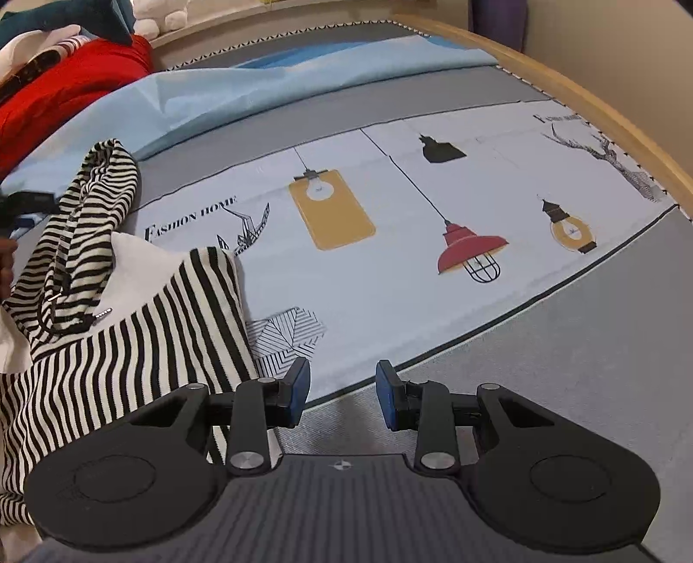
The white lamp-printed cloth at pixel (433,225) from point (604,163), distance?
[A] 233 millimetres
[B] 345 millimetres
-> B
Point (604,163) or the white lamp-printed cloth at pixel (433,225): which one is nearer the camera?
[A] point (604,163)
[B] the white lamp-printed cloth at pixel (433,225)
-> B
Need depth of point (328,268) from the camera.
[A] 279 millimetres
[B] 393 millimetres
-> A
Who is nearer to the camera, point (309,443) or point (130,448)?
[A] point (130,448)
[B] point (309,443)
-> A
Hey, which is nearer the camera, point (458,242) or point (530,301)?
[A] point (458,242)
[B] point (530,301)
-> B
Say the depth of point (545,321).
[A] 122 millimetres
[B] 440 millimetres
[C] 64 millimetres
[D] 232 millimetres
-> D
